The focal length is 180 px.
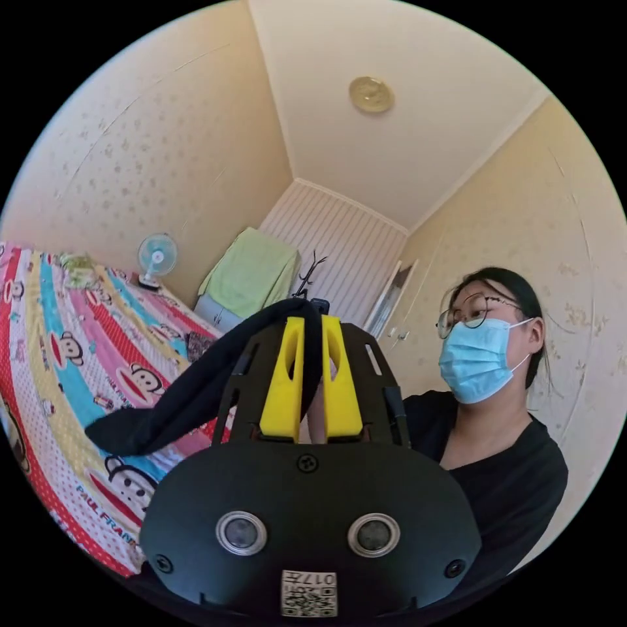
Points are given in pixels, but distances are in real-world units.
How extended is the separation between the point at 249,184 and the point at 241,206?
33.6 cm

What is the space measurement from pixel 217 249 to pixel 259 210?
0.953 m

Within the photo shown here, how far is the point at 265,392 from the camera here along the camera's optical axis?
0.072m

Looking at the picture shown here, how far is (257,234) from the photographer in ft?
8.556

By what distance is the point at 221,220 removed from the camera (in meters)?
2.108

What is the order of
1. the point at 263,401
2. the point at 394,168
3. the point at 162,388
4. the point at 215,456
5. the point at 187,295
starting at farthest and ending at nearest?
the point at 187,295, the point at 394,168, the point at 162,388, the point at 263,401, the point at 215,456

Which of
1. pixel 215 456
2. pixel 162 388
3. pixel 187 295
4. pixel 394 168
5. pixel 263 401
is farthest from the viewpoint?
pixel 187 295

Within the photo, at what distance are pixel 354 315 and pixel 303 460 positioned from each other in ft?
9.275

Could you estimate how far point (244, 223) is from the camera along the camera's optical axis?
2.548 metres

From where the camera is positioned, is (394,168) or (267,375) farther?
(394,168)

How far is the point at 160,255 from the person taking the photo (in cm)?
127.8

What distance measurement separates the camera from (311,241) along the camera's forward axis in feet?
9.060

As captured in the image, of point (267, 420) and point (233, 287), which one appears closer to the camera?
point (267, 420)

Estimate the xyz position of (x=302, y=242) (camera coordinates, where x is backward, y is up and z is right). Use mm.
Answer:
(-2770, 1222, -253)

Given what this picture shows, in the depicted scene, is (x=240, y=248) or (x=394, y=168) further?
(x=240, y=248)

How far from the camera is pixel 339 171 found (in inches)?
85.62

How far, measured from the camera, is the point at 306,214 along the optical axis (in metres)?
2.749

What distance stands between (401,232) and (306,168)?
1.876 metres

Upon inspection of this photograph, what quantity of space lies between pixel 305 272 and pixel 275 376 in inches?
111.69

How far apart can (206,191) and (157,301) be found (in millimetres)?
1393

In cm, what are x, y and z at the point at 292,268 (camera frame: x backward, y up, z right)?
(-267.0, 76.0, -38.4)

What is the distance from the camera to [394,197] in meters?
2.180

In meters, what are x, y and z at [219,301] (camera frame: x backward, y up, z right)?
(-2.393, 0.261, -1.394)
